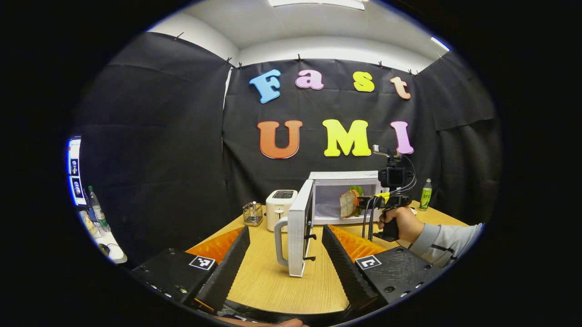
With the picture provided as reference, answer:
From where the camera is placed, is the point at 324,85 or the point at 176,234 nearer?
the point at 176,234

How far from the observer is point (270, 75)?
3.151 ft

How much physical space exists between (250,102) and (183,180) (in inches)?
30.15

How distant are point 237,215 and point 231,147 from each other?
1.906 feet

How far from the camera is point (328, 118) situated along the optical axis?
93.7 centimetres

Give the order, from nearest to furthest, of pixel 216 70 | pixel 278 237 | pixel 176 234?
pixel 278 237, pixel 176 234, pixel 216 70

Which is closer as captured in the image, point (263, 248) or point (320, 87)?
point (263, 248)

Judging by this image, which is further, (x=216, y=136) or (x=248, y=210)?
(x=216, y=136)

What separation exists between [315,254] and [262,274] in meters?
0.181

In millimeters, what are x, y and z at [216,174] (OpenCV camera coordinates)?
(-484, 63, 895)

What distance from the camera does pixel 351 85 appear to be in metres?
0.899

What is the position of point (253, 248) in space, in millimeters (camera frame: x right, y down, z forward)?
(-122, 323, 415)

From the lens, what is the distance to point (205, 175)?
2.664ft

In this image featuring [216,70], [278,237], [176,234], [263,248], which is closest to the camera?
[278,237]

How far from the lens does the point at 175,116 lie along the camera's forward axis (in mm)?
586

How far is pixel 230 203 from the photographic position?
998 mm

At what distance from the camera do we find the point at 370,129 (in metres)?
0.891

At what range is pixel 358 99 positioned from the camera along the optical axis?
0.900 metres

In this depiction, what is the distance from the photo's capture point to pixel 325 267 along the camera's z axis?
30.5 cm

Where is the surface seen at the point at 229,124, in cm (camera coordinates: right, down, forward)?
(-43.1, -34.7, 96.7)

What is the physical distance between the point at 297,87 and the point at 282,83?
0.126 meters

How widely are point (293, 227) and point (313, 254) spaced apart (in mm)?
245

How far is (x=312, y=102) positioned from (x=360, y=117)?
1.215 ft
